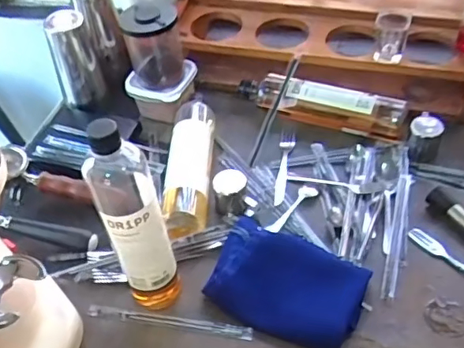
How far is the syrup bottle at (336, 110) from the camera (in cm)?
87.1
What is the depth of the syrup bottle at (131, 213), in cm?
59.6
